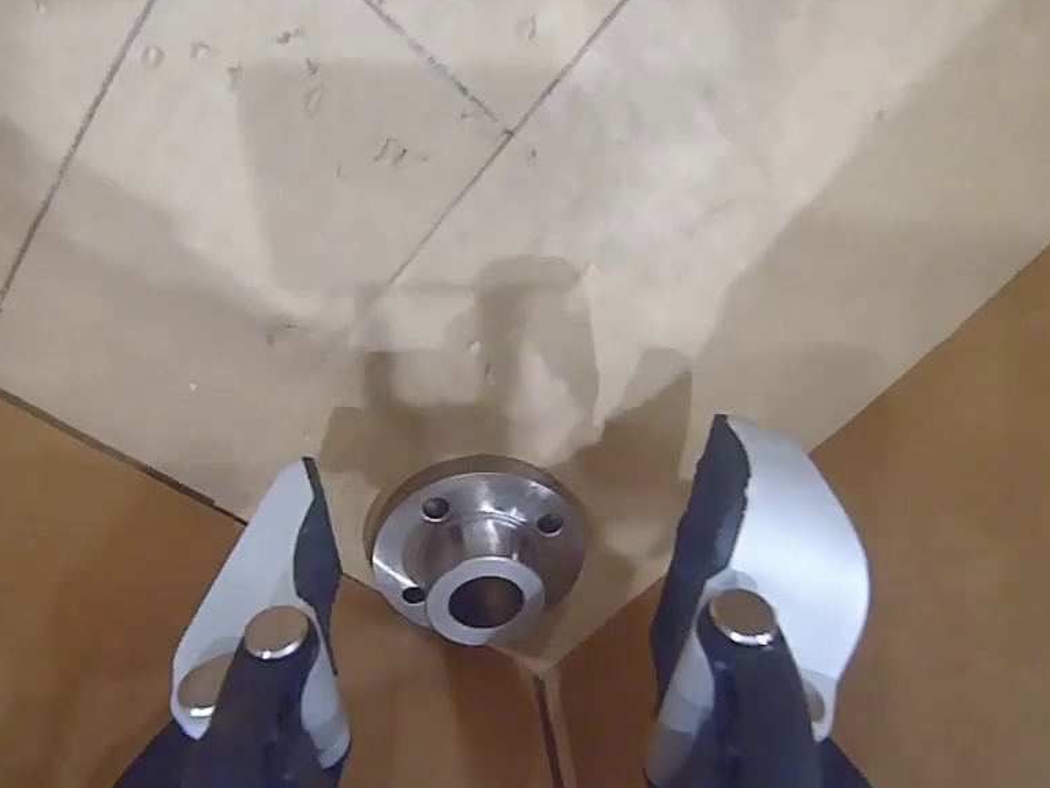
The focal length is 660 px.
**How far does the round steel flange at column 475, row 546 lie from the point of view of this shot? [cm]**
The camera is 16.2 centimeters from the round steel flange at column 475, row 546.

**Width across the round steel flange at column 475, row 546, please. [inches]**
Looks like 2.1 inches.

